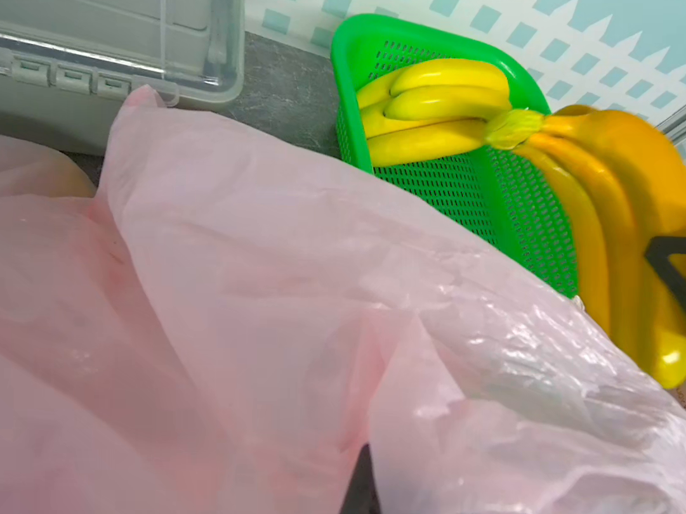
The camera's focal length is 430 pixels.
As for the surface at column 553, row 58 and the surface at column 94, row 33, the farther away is the surface at column 553, row 58.
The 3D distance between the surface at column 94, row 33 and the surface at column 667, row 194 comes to 37 cm.
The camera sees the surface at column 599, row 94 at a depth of 63 cm.
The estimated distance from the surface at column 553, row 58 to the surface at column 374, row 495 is 65 cm.
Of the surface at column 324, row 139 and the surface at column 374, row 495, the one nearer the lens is the surface at column 374, row 495.
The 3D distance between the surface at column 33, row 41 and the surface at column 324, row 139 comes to 26 cm.
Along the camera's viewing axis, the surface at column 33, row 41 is 25 cm out.
